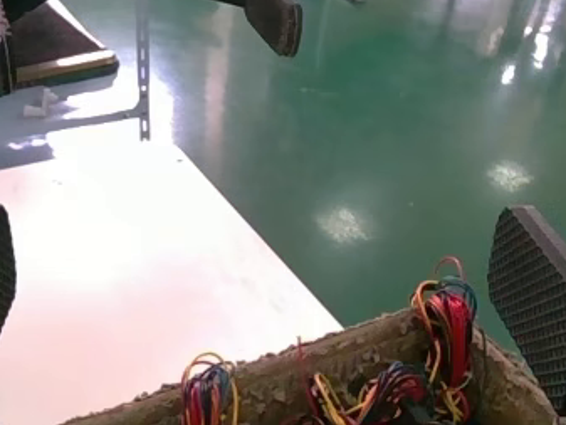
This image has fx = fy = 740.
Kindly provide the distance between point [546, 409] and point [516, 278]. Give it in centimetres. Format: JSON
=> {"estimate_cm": 33.3}
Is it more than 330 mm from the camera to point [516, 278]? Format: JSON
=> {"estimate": false}
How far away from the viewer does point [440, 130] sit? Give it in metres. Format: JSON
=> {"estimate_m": 2.645}
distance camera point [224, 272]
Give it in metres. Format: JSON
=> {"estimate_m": 0.957}
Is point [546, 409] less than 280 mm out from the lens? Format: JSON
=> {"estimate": false}
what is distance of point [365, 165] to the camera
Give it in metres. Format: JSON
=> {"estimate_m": 2.424}
